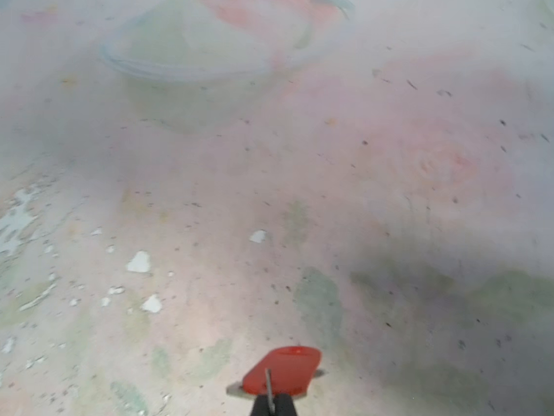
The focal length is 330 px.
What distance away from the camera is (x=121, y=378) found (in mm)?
232

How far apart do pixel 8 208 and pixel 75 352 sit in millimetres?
163

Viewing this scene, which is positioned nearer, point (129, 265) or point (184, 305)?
point (184, 305)

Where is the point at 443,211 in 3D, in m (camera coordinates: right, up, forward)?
(0.113, -0.003, 0.228)

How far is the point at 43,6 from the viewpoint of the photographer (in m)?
0.430

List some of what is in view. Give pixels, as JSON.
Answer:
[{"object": "red-tagged key", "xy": [282, 370]}]

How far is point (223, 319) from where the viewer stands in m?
0.232

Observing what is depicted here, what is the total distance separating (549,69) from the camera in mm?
250

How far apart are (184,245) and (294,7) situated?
0.238m

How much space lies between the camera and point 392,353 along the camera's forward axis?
0.203m

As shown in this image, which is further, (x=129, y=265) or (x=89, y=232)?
(x=89, y=232)

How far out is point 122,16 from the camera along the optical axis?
384 millimetres

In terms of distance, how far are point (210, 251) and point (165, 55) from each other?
210 mm

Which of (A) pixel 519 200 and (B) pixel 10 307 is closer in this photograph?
(A) pixel 519 200

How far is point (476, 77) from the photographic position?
26.0cm

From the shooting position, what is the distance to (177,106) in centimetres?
31.5

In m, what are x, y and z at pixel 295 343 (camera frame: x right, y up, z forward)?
(0.012, -0.084, 0.216)

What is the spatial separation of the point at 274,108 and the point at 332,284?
0.150 m
